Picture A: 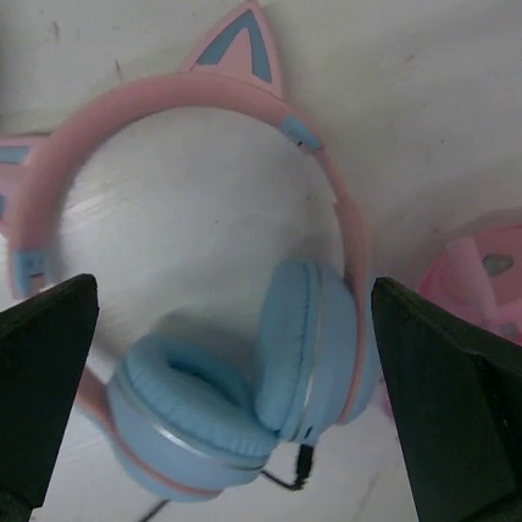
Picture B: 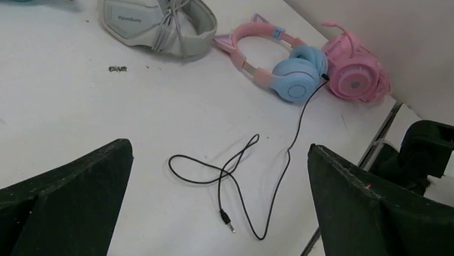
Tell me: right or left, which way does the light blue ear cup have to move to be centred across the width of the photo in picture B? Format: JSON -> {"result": "left"}
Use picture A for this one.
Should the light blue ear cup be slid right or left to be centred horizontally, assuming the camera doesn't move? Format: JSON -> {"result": "right"}
